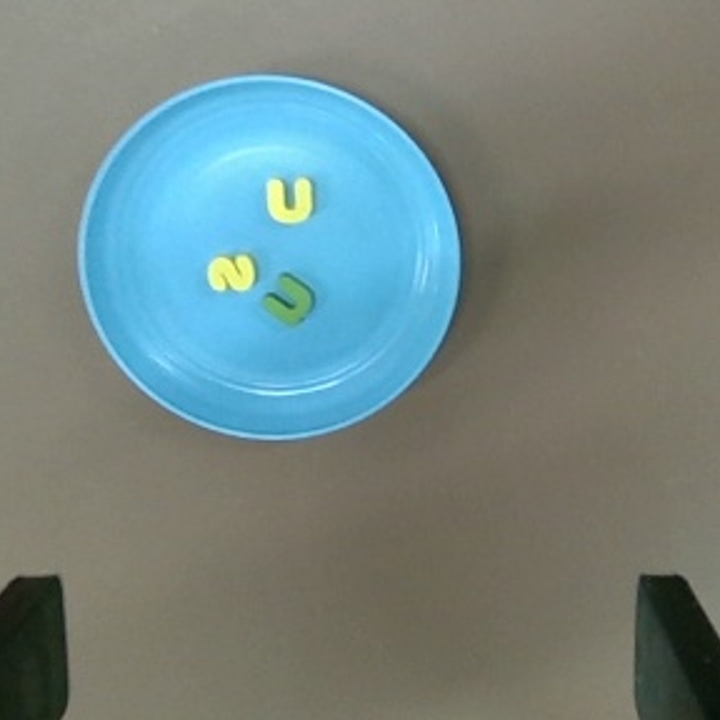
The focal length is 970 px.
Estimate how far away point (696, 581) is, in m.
0.587
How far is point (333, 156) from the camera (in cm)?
50.9
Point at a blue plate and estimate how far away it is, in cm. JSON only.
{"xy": [266, 308], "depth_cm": 52.5}
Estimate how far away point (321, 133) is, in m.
0.505
